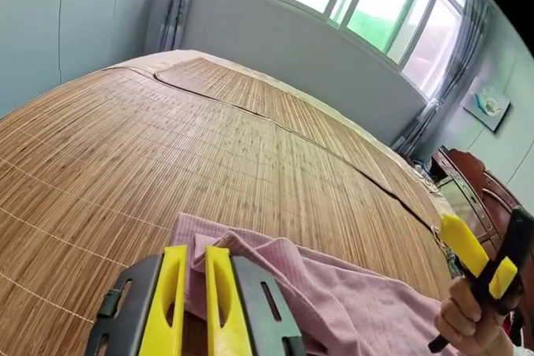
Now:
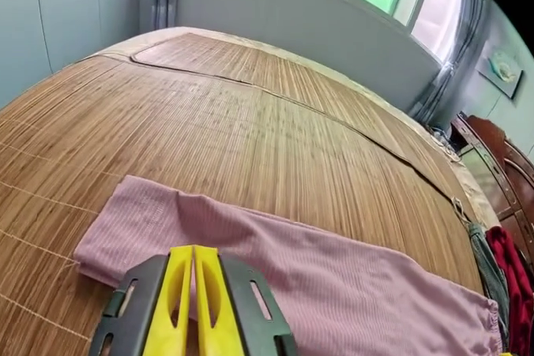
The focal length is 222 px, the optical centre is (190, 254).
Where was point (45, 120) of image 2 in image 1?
[80, 122]
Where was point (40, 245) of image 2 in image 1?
[95, 250]
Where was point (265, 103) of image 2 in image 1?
[280, 137]
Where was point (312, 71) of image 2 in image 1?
[310, 106]
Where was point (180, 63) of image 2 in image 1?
[200, 88]
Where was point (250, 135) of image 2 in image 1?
[274, 166]
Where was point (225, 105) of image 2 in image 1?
[248, 135]
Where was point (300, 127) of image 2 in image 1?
[310, 161]
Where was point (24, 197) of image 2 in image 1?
[68, 199]
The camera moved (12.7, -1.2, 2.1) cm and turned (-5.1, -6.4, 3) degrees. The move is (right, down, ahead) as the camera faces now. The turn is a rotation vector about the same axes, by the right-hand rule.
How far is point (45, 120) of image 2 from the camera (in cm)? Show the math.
Same point in image 1: (80, 122)
Lens distortion: too large to triangulate
Depth ≈ 42.8 cm
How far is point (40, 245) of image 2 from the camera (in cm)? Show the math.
Same point in image 1: (95, 250)
Lens distortion: too large to triangulate
Depth ≈ 29.7 cm
